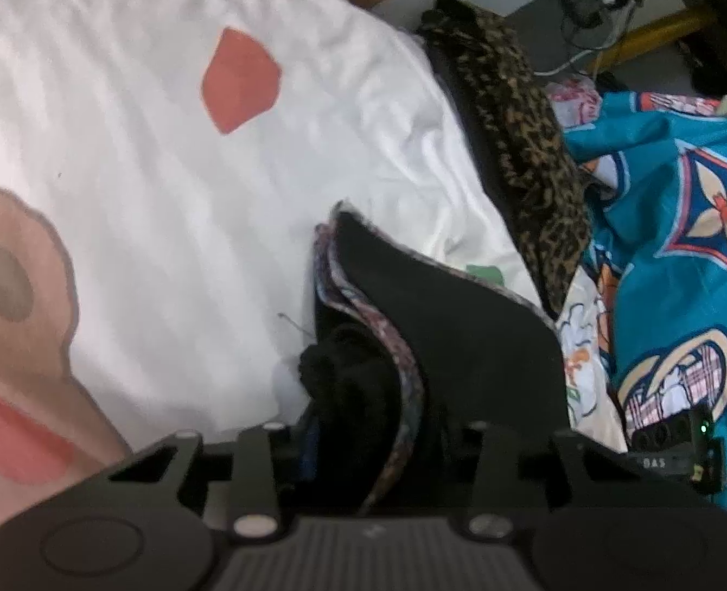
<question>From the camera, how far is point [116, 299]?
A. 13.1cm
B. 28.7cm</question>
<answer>A. 13.1cm</answer>
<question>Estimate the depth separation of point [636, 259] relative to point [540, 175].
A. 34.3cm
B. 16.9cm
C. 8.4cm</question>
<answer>B. 16.9cm</answer>
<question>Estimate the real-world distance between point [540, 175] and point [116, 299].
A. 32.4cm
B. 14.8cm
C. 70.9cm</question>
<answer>A. 32.4cm</answer>
